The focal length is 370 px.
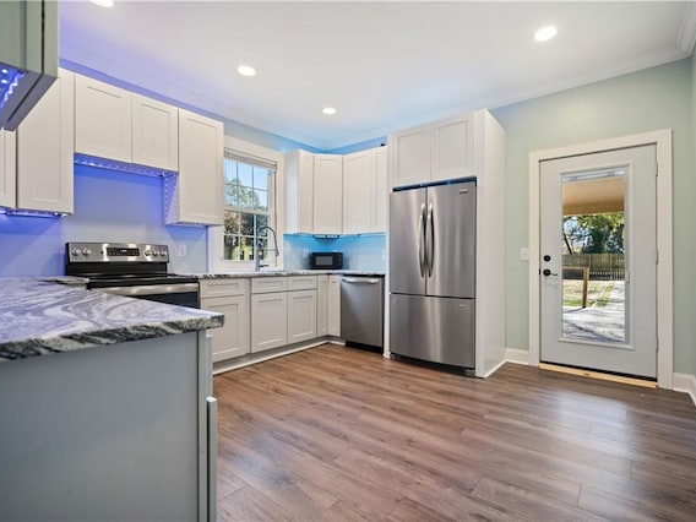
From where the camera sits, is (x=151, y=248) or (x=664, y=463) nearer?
(x=664, y=463)

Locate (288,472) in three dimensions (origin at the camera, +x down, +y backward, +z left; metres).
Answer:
(1.00, -1.74, 0.28)

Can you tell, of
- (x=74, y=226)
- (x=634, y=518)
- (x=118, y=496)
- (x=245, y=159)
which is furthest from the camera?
(x=245, y=159)

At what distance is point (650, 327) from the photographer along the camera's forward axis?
2.85 meters

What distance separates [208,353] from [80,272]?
8.57 ft

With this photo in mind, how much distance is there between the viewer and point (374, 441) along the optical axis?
2000mm

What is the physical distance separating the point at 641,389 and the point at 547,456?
1535 millimetres

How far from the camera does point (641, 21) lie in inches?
95.0

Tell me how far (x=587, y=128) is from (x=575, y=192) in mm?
570

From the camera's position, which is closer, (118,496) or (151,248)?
(118,496)

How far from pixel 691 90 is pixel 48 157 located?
15.4ft

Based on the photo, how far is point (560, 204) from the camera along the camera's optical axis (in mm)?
3258

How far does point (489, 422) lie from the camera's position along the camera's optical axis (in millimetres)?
2222

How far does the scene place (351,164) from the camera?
14.8ft

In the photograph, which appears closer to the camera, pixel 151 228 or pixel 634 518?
pixel 634 518

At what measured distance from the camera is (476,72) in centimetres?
314

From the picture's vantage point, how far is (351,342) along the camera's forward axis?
13.6 ft

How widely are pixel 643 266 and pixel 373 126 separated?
10.2ft

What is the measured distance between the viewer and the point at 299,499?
1.54 m

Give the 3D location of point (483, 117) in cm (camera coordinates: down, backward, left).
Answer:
(-124, -311, -117)

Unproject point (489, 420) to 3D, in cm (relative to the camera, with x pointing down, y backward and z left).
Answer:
(99, -224, -88)

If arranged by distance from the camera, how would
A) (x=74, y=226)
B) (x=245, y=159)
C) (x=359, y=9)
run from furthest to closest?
(x=245, y=159) > (x=74, y=226) > (x=359, y=9)

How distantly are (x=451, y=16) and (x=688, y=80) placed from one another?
1.96 m
